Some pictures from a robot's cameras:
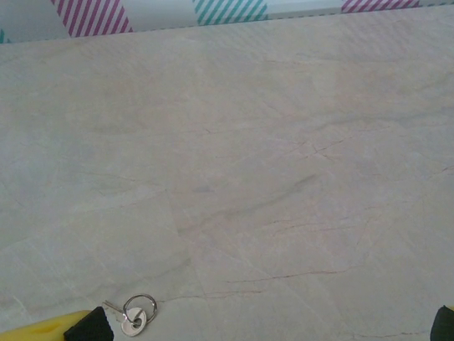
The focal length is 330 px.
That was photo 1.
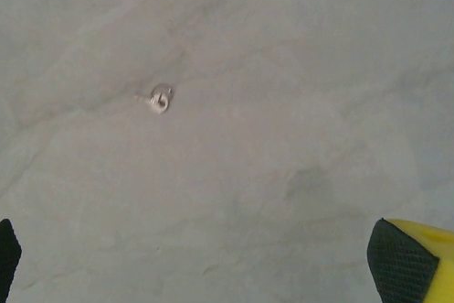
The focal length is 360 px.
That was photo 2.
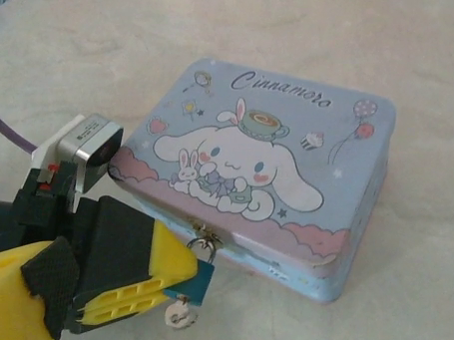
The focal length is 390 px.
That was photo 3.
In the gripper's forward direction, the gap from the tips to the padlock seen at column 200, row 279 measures 4 inches.
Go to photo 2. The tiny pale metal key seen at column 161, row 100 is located 7 inches from the end effector's fingertips.
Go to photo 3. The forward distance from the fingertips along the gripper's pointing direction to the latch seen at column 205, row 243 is 5 inches.
